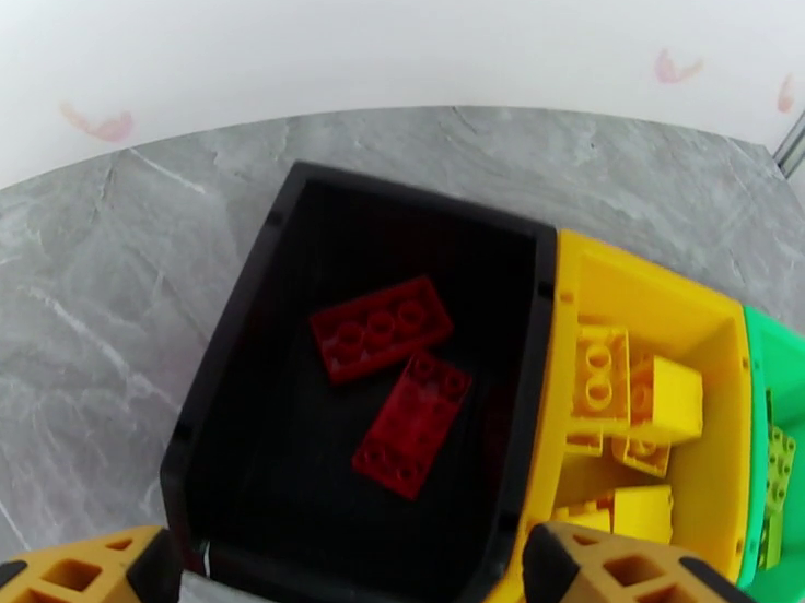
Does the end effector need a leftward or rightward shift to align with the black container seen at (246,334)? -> left
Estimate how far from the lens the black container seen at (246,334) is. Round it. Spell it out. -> seventeen centimetres
